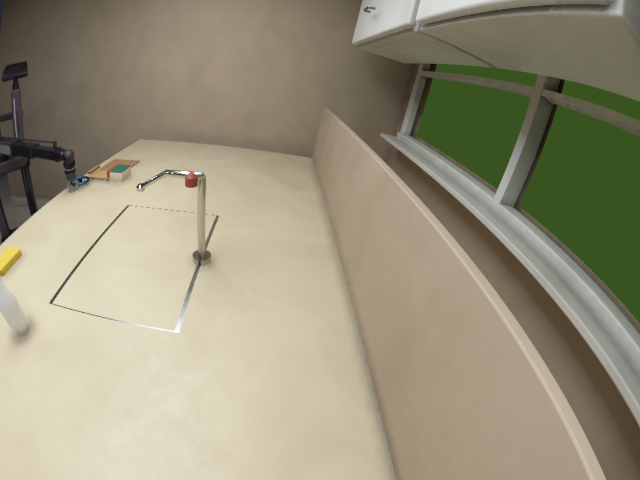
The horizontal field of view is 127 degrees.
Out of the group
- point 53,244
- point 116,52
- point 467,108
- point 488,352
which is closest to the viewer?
point 488,352

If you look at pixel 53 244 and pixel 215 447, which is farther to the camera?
pixel 53 244

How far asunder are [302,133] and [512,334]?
2.370 meters

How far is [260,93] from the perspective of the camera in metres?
2.158

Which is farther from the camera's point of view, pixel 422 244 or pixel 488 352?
pixel 422 244

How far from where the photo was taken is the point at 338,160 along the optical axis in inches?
55.73

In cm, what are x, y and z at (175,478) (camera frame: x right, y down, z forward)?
(-29.3, 48.4, 39.0)

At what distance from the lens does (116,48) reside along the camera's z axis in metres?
1.688

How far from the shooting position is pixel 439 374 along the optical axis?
450 millimetres

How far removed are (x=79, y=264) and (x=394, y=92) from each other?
2.534 metres

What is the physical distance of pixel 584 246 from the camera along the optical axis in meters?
0.714

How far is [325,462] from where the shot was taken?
0.504 meters

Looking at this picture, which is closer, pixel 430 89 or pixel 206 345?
pixel 206 345

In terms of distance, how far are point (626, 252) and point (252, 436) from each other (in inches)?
46.70

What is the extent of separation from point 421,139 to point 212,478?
7.353 ft

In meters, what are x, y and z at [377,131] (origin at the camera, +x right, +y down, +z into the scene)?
(0.520, -0.981, 2.446)

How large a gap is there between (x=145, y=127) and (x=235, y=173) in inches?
50.05

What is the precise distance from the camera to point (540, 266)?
29.63 inches

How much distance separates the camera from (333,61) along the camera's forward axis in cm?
206.9

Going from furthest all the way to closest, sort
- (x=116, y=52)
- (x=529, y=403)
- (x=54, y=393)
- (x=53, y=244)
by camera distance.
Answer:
1. (x=116, y=52)
2. (x=53, y=244)
3. (x=54, y=393)
4. (x=529, y=403)

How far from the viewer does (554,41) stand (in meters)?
0.390

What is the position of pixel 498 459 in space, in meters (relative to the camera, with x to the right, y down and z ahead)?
(0.247, 0.304, 0.262)

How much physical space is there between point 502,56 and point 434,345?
0.958 metres
